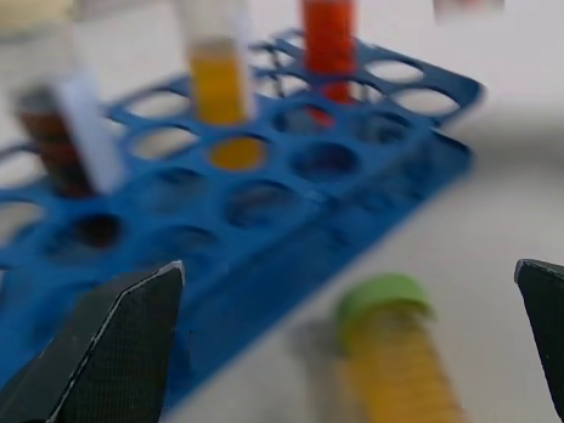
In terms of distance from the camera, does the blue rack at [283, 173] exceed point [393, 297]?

yes

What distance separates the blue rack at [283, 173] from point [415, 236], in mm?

73 mm

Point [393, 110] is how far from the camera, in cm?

23 cm

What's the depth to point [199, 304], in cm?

16 cm

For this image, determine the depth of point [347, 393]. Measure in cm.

17 cm

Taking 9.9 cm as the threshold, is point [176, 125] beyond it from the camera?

yes

